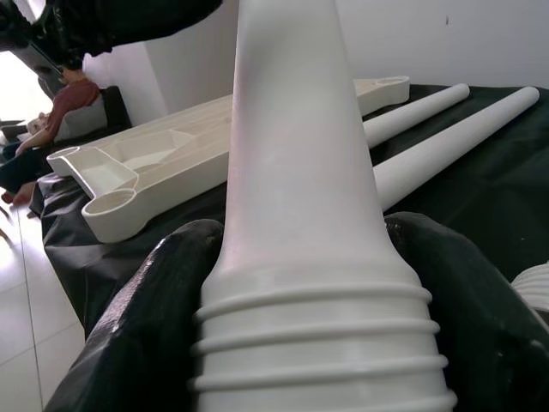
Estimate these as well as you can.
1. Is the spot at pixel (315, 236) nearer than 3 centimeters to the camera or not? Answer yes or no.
No
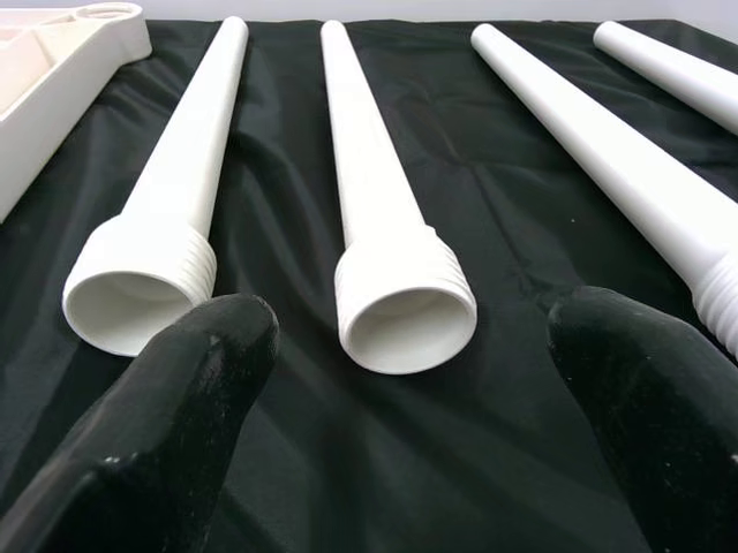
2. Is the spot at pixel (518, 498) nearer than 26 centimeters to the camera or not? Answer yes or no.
Yes
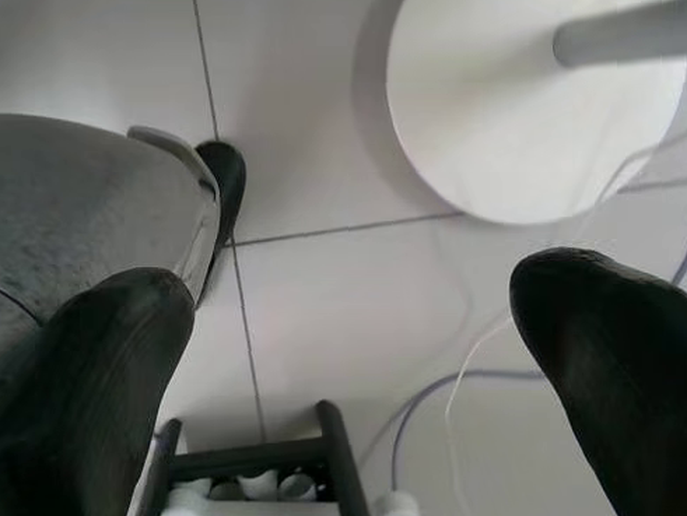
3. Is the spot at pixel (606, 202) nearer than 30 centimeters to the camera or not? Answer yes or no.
No
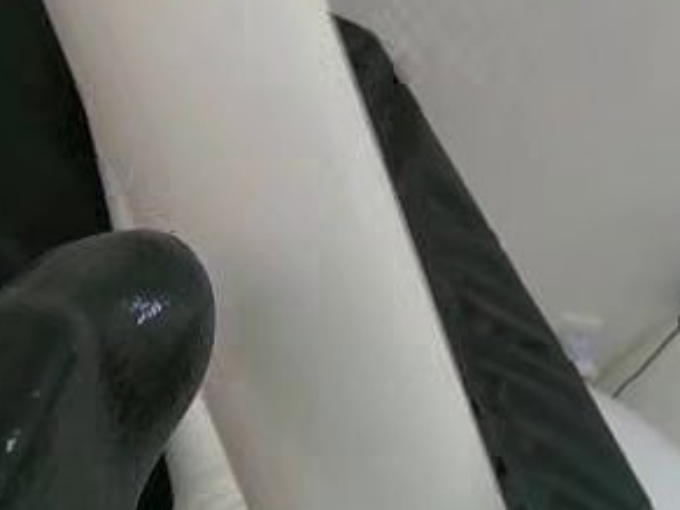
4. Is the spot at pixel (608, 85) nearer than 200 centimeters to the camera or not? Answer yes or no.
Yes
